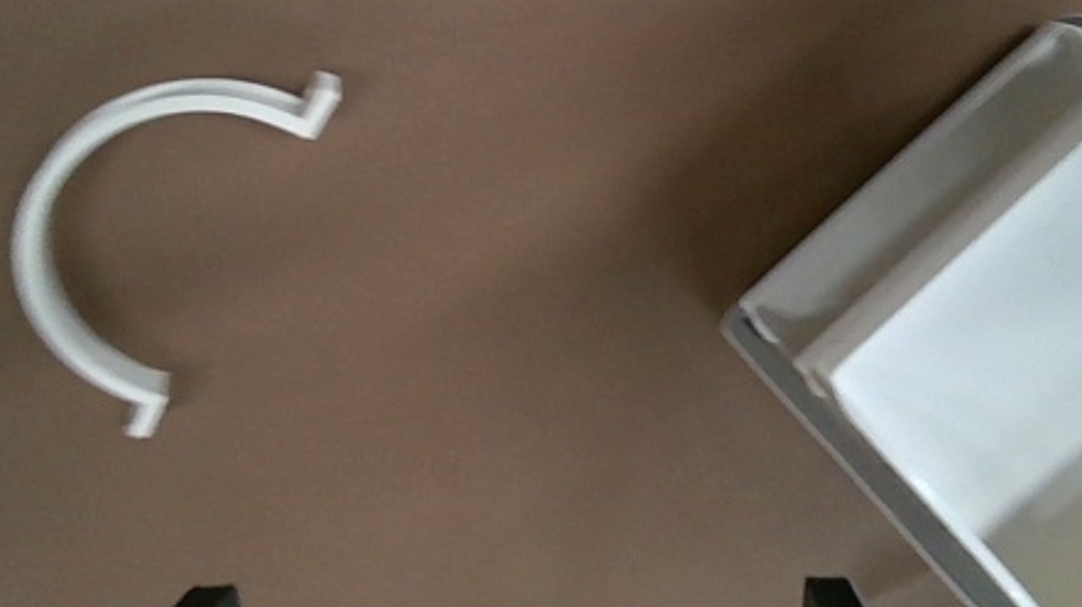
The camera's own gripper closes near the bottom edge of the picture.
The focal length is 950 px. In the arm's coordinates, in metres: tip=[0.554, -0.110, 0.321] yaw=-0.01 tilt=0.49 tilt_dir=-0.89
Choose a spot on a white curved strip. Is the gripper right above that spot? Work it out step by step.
White curved strip: pixel (67, 334)
Where the gripper would land: (340, 93)
Gap right in the picture ≈ -0.136 m
Gap up in the picture ≈ -0.095 m
Picture right, in the arm's axes = (cos(yaw), sin(yaw)) = (cos(-0.01), sin(-0.01)) = (1.000, -0.010)
Picture up, in the arm's axes = (-sin(yaw), cos(yaw)) = (0.010, 1.000)
Move = gap right × picture right + gap up × picture up = -0.136 × (1.000, -0.010) + (-0.095) × (0.010, 1.000) = (-0.137, -0.094) m
New position = tip + move = (0.554, -0.110) + (-0.137, -0.094) = (0.417, -0.204) m
Distance to move = √((-0.137)² + (-0.094)²) = 0.166 m
Lined up (within 0.02 m)? 0.166 ≥ 0.02, so no
